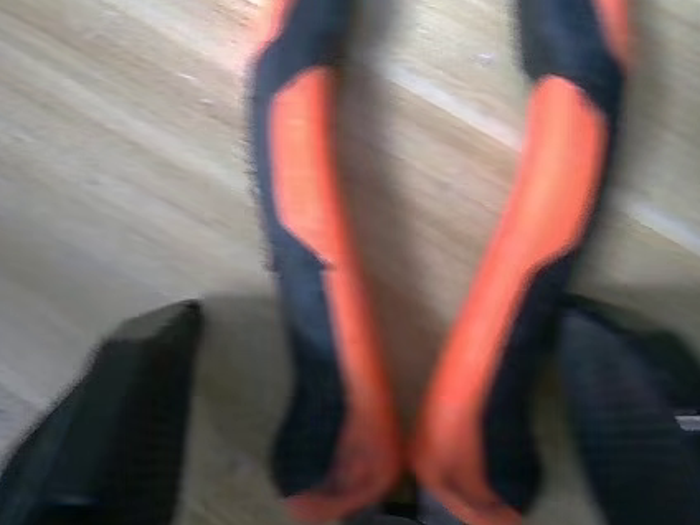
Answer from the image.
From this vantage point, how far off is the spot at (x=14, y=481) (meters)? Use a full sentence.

The spot at (x=14, y=481) sits 0.064 m from the camera.

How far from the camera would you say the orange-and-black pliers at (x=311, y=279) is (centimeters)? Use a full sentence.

The depth of the orange-and-black pliers at (x=311, y=279) is 9.3 cm.

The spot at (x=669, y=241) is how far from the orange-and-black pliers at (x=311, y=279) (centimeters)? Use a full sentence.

The spot at (x=669, y=241) lies at a distance from the orange-and-black pliers at (x=311, y=279) of about 6.1 cm.

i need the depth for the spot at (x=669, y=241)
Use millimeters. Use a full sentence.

The depth of the spot at (x=669, y=241) is 111 mm.

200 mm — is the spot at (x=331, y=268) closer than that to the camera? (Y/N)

Y

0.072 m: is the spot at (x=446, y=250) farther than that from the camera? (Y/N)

Y

